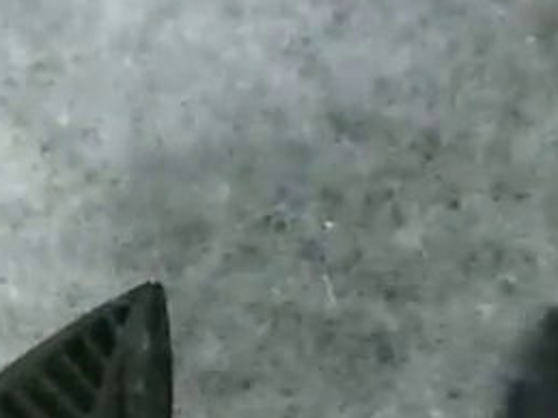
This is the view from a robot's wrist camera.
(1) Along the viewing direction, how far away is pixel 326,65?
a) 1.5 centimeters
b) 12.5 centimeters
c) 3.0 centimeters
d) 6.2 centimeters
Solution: b
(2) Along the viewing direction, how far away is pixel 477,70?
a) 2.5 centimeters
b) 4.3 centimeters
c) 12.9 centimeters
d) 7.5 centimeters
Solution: c
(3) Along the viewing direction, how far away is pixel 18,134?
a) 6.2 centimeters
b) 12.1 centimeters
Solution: b
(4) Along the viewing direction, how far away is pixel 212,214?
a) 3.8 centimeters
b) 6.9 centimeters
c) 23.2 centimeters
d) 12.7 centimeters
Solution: d
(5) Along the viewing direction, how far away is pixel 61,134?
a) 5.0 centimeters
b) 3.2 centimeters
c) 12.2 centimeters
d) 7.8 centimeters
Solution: c
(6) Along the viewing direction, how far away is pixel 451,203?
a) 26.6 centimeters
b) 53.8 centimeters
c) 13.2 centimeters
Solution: c
